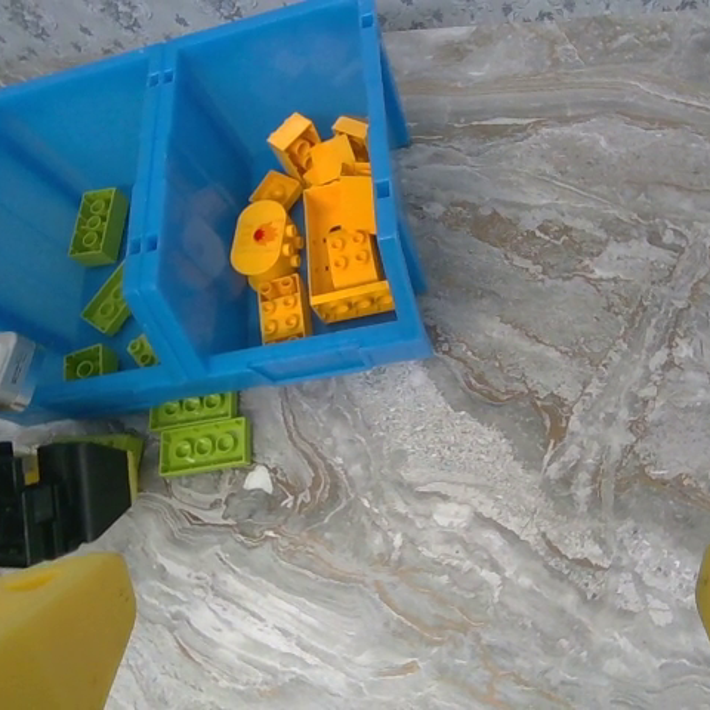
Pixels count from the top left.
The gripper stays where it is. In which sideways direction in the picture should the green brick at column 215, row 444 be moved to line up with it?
Right.
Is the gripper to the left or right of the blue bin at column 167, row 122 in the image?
Right.
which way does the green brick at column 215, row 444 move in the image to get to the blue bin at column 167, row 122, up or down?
Up.
